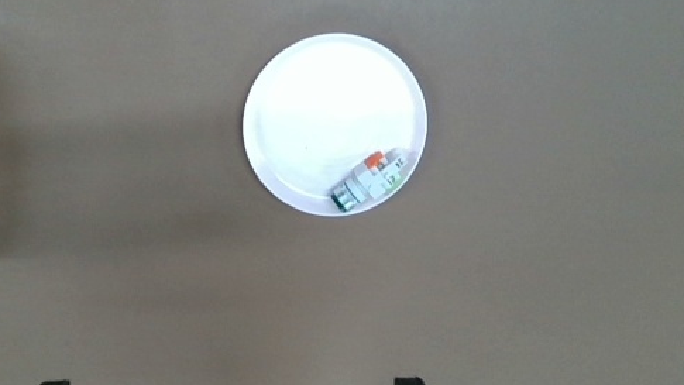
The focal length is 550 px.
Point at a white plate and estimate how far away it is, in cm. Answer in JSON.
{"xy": [337, 99], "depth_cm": 55.6}
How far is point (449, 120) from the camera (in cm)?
55.9
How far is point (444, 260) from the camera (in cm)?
59.9
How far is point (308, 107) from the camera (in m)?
0.56
